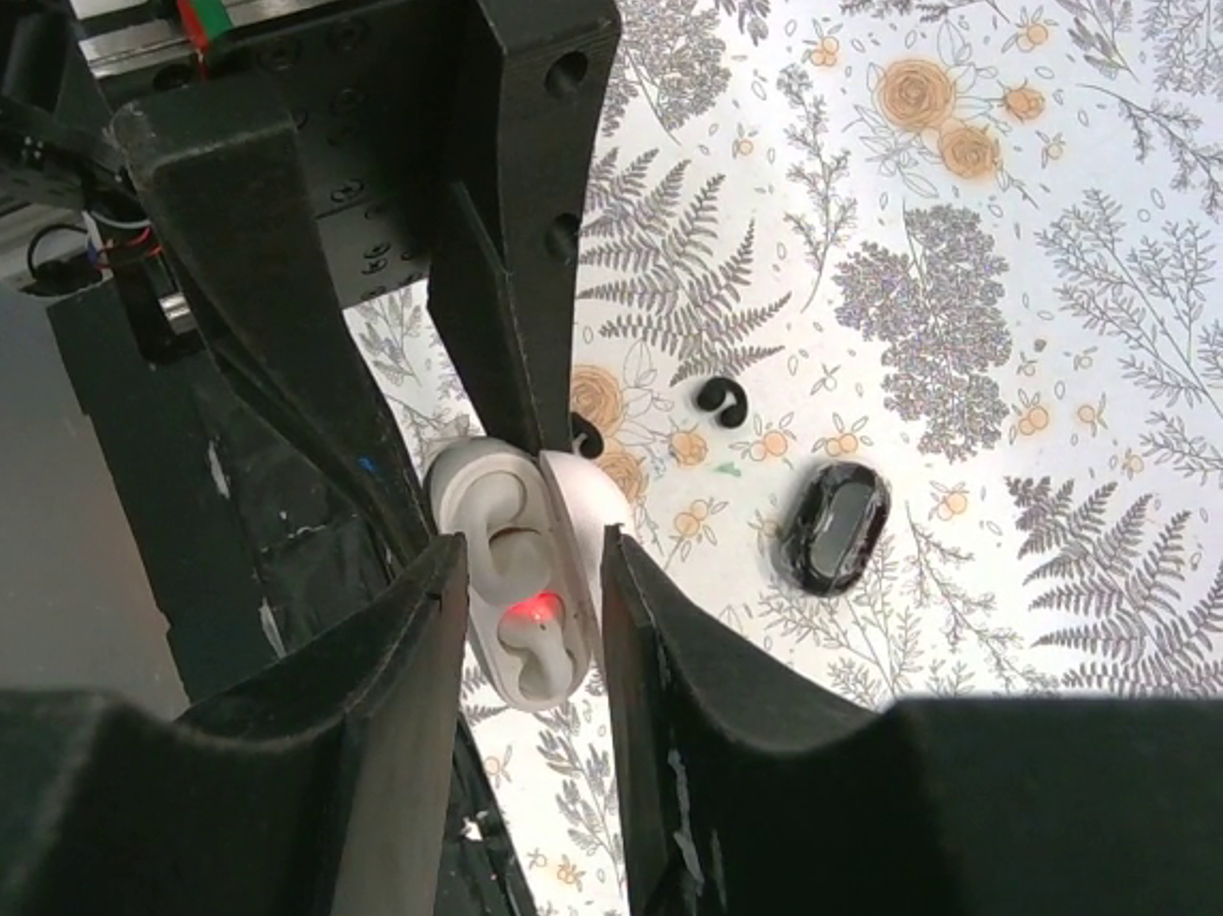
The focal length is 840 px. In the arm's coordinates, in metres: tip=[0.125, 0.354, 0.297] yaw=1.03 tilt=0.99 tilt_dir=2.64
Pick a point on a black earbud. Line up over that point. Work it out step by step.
Black earbud: pixel (722, 398)
Spot straight below the gripper: (540, 552)
Gap right in the image ≈ 0.075 m
Gap up in the image ≈ 0.075 m
Image right, in the arm's axes = (cos(yaw), sin(yaw)) = (cos(1.03), sin(1.03)) = (0.515, 0.857)
Image up, in the arm's axes = (-sin(yaw), cos(yaw)) = (-0.857, 0.515)
Move = gap right × image right + gap up × image up = 0.075 × (0.515, 0.857) + 0.075 × (-0.857, 0.515) = (-0.026, 0.103) m
Target = tip + move = (0.125, 0.354) + (-0.026, 0.103) = (0.099, 0.457) m
Length of the move = √((-0.026)² + 0.103²) = 0.106 m
Lined up before moving (within 0.02 m)? 0.106 ≥ 0.02, so no
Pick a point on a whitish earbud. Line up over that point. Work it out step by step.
Whitish earbud: pixel (532, 626)
Spot straight below the gripper: (540, 552)
Gap right in the image ≈ -0.002 m
Gap up in the image ≈ -0.015 m
Image right, in the arm's axes = (cos(yaw), sin(yaw)) = (cos(1.03), sin(1.03)) = (0.515, 0.857)
Image up, in the arm's axes = (-sin(yaw), cos(yaw)) = (-0.857, 0.515)
Move = gap right × image right + gap up × image up = -0.002 × (0.515, 0.857) + (-0.015) × (-0.857, 0.515) = (0.012, -0.009) m
Target = tip + move = (0.125, 0.354) + (0.012, -0.009) = (0.137, 0.345) m
Length of the move = √(0.012² + (-0.009)²) = 0.015 m
Lined up before moving (within 0.02 m)? 0.015 < 0.02, so yes
